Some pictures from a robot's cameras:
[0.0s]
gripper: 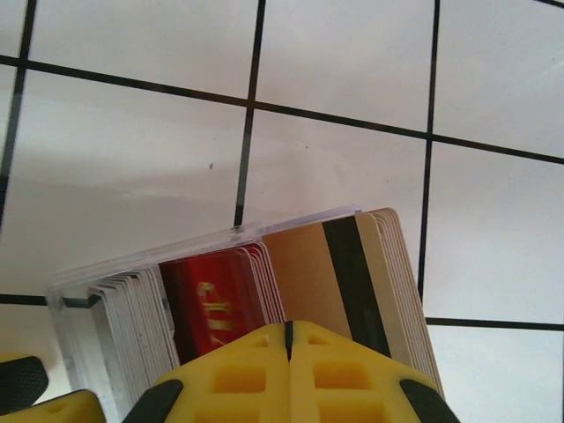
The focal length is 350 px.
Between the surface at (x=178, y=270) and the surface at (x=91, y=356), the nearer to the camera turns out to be the surface at (x=178, y=270).
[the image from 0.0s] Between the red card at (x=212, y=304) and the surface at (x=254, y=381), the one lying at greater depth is the red card at (x=212, y=304).
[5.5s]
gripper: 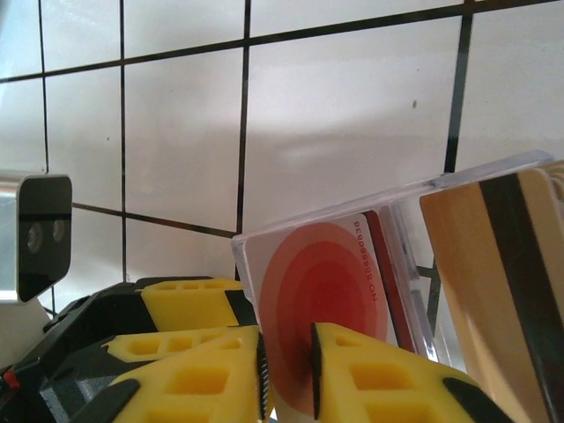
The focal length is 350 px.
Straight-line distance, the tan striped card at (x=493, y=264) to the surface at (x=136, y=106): 21.7 centimetres.
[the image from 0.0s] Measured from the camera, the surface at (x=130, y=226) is 15.5 centimetres away.
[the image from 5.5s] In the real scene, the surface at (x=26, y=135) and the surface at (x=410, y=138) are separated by 31.6 centimetres, point to point.
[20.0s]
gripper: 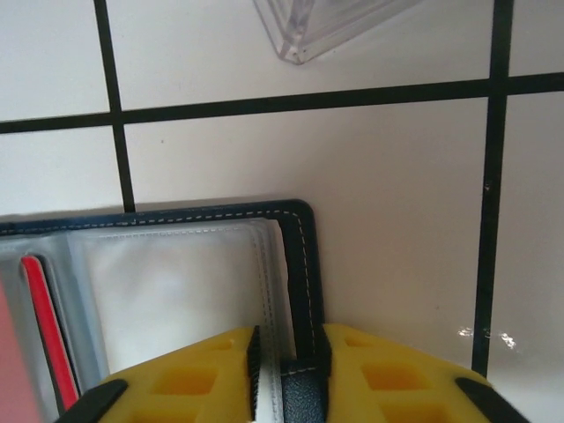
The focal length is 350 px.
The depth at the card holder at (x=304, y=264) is 9.6 centimetres.
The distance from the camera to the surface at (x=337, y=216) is 9.2 centimetres.
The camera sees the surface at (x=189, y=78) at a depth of 9.4 centimetres.
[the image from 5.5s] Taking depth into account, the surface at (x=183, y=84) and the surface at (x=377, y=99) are 11.4 centimetres apart.
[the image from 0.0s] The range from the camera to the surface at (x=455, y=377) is 18.7 centimetres.
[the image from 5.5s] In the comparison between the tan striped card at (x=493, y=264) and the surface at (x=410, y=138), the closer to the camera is the tan striped card at (x=493, y=264).
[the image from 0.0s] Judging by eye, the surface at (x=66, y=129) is 15.1 centimetres from the camera.
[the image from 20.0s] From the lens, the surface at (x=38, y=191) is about 11.3 centimetres away.
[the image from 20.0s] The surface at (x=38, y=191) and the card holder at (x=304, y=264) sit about 9.0 centimetres from each other.
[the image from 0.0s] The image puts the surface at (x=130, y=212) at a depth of 15.5 centimetres.
